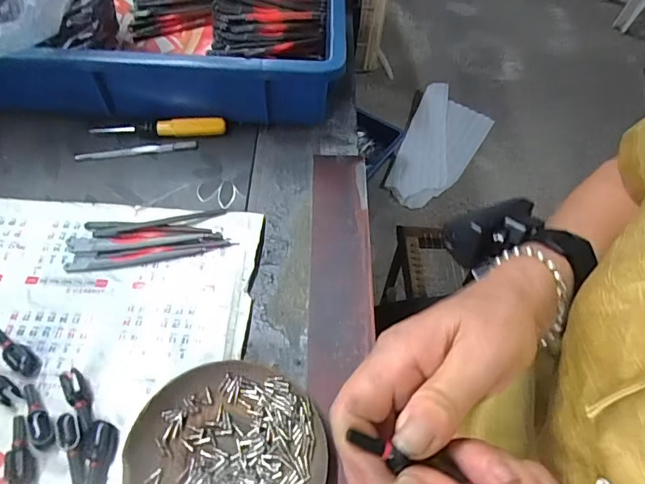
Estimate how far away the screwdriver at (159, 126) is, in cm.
44.1
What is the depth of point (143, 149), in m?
0.43
